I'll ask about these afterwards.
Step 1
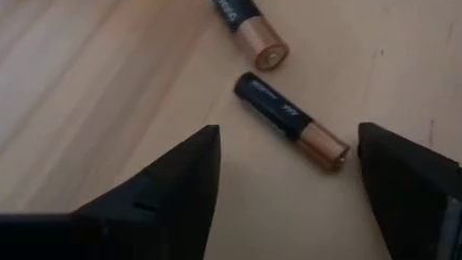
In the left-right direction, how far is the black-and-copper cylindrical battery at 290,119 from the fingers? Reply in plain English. Close to 0.2cm to the right.
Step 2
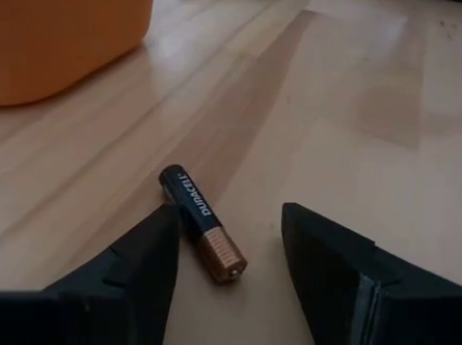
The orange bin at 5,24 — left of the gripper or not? yes
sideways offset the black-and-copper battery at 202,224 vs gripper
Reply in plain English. From here, 0.7cm to the left.
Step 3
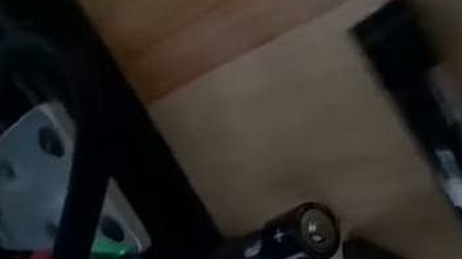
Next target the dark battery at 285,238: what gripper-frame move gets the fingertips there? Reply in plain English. 0.3cm to the left, 0.9cm up and 0.6cm back, relative to the hand.
